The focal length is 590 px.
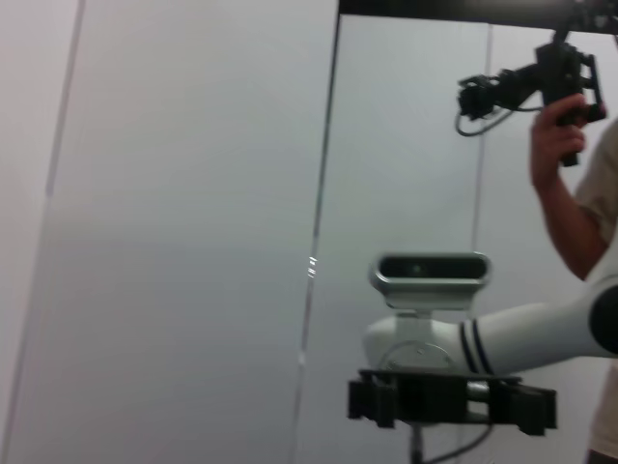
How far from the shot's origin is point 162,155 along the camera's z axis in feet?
2.809

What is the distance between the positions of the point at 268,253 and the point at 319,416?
54.7 cm

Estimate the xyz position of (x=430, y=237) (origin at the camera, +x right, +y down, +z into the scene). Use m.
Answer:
(0.289, 0.005, 1.331)

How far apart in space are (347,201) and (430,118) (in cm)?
28.5

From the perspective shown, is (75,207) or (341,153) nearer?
(75,207)

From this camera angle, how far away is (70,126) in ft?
2.820

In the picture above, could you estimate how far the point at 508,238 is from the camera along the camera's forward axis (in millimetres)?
1329

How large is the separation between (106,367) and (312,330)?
56.6 cm

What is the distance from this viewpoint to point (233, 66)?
34.68 inches

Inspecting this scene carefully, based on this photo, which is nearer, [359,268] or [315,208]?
[315,208]

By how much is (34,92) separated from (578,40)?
4.127 feet

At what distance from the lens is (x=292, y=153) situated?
860mm

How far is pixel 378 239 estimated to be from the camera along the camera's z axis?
1.332 m

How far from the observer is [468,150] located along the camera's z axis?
137.6 cm

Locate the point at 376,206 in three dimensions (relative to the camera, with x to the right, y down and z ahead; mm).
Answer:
(169, -66, 1350)

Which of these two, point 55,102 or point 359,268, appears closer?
point 55,102

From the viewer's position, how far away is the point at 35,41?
0.793 metres

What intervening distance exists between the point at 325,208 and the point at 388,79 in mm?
358

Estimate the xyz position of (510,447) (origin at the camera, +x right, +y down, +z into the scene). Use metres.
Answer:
(0.441, 0.450, 1.261)

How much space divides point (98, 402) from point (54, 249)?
21.9 centimetres

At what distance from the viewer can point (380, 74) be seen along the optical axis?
143.0cm
